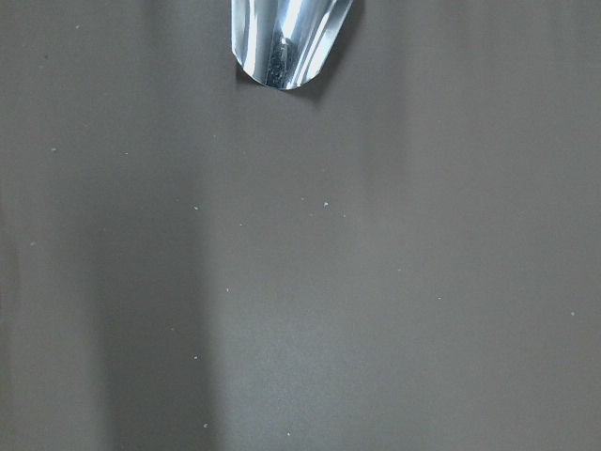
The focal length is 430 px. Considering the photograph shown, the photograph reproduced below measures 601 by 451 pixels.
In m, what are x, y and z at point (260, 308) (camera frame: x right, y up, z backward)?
(-0.032, -0.067, -0.342)

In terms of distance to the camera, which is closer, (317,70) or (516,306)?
(317,70)

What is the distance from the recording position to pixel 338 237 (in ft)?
1.124

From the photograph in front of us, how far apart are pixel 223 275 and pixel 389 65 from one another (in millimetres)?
209

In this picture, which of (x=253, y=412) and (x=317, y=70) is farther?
(x=253, y=412)

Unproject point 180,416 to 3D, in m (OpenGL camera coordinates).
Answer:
(-0.095, -0.151, -0.341)

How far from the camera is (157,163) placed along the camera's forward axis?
33.5cm

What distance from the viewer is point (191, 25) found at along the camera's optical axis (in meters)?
0.333

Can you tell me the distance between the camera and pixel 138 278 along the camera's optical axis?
337mm

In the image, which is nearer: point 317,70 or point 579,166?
point 317,70

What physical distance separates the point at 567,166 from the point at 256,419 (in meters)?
0.321

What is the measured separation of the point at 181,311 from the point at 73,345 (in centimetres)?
8.7

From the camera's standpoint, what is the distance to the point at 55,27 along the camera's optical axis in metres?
0.329

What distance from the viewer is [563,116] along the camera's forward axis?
13.68 inches

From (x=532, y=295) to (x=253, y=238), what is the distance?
23.1 centimetres

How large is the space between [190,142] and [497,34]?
0.256m

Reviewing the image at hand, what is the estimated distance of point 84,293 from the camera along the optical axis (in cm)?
33.6

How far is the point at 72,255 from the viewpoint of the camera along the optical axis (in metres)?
0.334

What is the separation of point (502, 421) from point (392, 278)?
5.89 inches

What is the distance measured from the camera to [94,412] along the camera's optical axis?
0.338 metres

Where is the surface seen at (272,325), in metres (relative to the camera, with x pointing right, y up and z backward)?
(-0.023, -0.080, -0.342)
